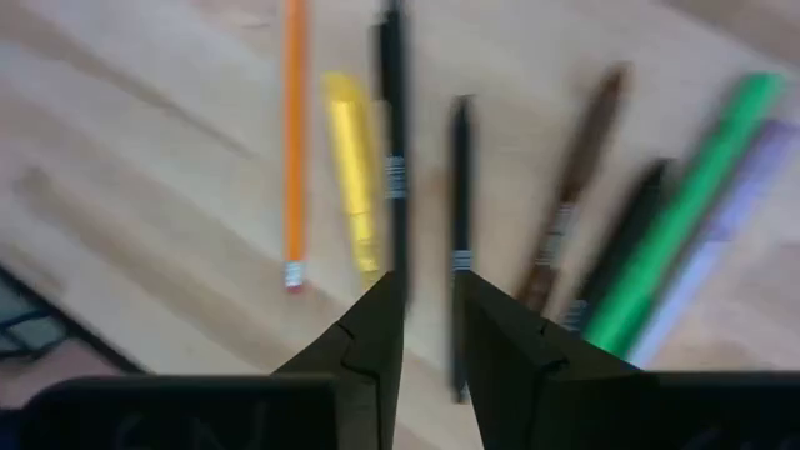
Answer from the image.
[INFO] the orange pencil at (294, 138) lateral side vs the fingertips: left
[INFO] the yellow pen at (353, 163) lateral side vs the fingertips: left
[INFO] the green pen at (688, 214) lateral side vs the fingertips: right
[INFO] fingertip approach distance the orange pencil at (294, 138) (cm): 10
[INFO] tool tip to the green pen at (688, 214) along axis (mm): 42
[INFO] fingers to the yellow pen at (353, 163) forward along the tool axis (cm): 8
